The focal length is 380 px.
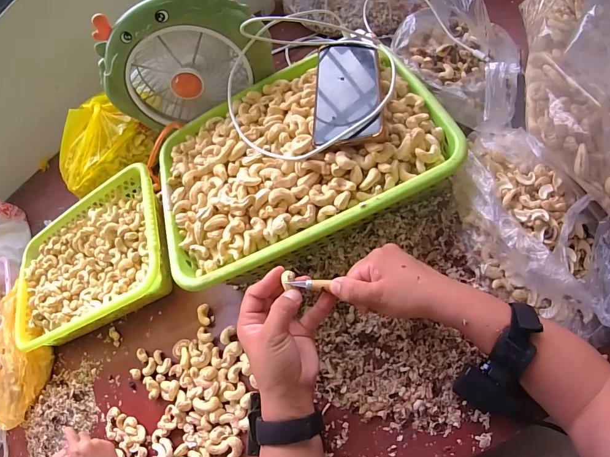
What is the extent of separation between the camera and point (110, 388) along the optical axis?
463mm

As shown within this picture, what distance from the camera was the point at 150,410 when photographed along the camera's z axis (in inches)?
16.73

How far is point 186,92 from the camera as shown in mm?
498

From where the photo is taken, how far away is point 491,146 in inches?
14.61

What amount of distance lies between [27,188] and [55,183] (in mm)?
118

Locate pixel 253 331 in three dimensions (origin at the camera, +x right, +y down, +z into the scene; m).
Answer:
(-0.045, 0.093, 0.331)

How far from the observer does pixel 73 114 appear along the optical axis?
613 mm

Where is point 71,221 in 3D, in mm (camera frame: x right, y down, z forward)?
(-404, -19, 569)

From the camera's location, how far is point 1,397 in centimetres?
46.0

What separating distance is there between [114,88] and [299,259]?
0.368 meters

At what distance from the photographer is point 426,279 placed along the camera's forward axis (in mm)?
309

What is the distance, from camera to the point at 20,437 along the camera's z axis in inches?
18.73

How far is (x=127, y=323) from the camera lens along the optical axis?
0.509 metres

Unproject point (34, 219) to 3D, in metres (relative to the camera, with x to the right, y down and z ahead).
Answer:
(-0.689, -0.040, 0.793)

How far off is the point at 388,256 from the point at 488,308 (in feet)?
0.330
